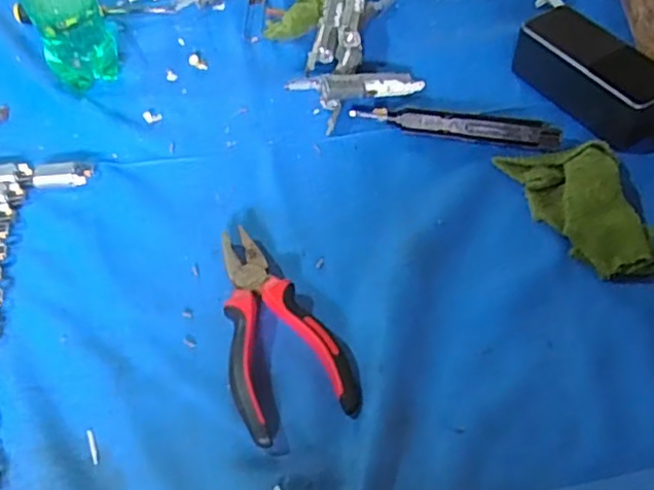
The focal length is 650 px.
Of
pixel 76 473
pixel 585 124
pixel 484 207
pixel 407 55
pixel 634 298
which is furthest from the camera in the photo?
pixel 407 55

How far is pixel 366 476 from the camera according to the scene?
0.369 metres

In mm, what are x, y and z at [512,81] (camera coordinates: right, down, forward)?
(163, -143, 568)

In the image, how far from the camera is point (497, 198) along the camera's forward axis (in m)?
0.490

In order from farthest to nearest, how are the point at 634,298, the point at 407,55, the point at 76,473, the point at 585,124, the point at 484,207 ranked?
the point at 407,55 → the point at 585,124 → the point at 484,207 → the point at 634,298 → the point at 76,473

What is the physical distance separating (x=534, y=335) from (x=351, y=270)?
12.9cm

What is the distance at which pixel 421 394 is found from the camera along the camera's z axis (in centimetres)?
39.6

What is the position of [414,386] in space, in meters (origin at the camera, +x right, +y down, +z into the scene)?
(0.054, 0.087, 0.398)

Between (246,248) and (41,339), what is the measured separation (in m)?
0.150

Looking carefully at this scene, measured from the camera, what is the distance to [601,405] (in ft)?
1.287

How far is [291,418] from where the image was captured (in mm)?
396

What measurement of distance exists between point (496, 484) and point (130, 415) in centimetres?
22.4

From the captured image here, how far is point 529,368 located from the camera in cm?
40.7

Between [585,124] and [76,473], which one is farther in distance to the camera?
[585,124]

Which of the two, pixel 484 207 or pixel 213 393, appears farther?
pixel 484 207

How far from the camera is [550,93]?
553 millimetres

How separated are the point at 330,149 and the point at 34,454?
307mm

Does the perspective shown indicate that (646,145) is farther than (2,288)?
Yes

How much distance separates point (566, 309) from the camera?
430mm

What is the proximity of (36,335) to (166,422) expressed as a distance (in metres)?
0.116

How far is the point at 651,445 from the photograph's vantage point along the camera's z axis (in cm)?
37.5

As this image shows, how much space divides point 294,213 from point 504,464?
0.756 ft

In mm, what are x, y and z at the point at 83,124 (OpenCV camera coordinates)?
(-211, -105, 562)
